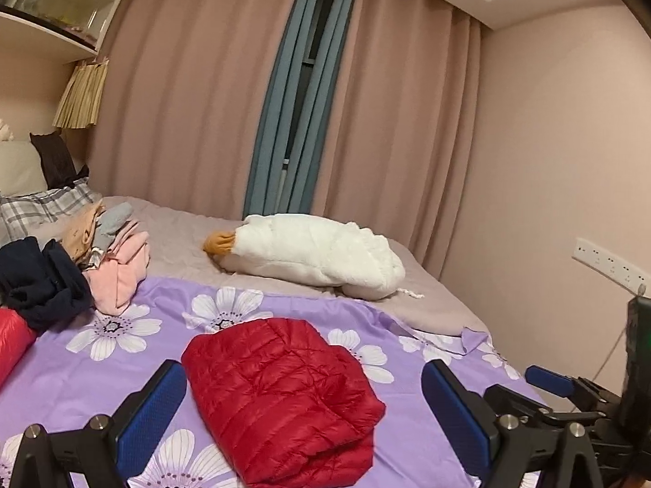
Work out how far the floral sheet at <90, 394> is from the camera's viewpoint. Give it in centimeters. roughly 34.2 centimeters
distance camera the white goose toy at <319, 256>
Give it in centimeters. roughly 75.8 centimeters
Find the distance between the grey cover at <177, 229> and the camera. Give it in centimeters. roughly 106.2 centimeters
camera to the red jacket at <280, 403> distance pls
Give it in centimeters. roughly 33.2 centimeters
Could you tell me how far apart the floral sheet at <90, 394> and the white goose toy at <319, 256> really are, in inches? roughly 24.7 inches
